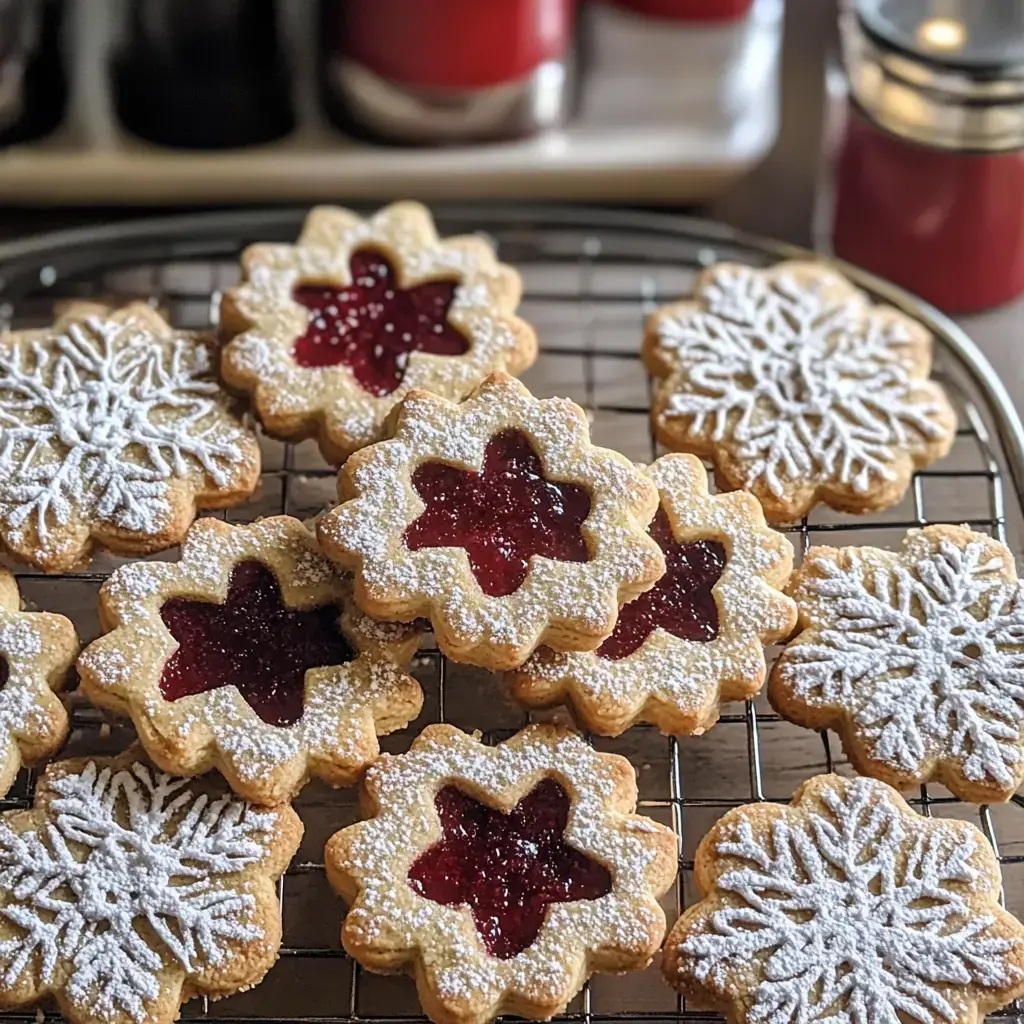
The star-shaped cutout at (507,864) sits forty-two centimetres from the camera.
Seen from the camera, the flower-shaped cookie at (494,524) lies at a depth of forty-four centimetres.
The breadth of the flower-shaped cookie at (494,524) is about six centimetres.
For the star-shaped cutout at (507,864), the width is four centimetres.
The linzer cookie at (250,660) has a width of six centimetres.
